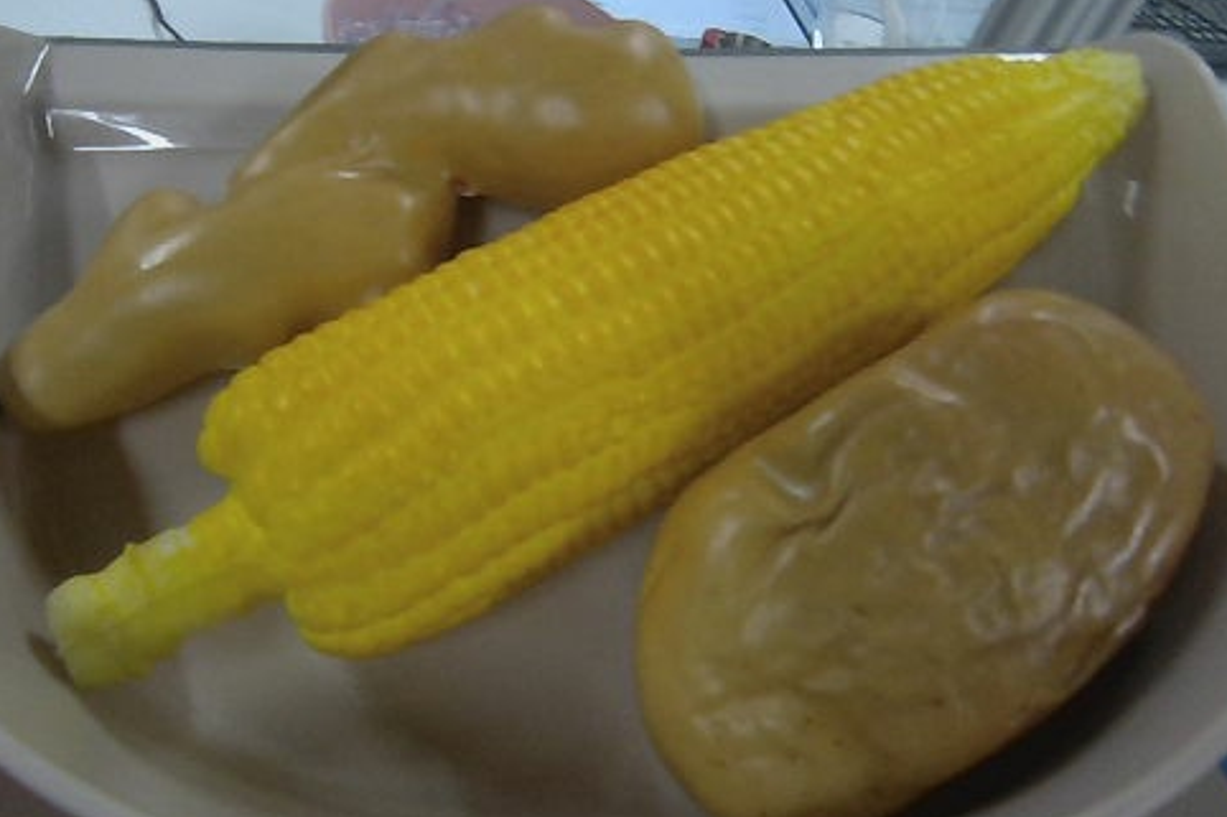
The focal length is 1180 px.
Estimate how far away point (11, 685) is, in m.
0.17
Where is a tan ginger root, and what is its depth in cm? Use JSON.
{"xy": [347, 217], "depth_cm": 19.8}
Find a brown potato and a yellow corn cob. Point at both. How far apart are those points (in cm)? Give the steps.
Brown potato: pixel (930, 548), depth ≈ 15.3 cm
Yellow corn cob: pixel (650, 393), depth ≈ 16.9 cm
Gap in the image plane ≈ 4.0 cm
Depth gap = 16.9 − 15.3 = 1.6 cm
Total distance = √(gap in the image plane² + depth gap²) = √(4.0² + 1.6²) = 4.3 cm
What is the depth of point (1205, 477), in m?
0.16
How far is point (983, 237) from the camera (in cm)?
18.9
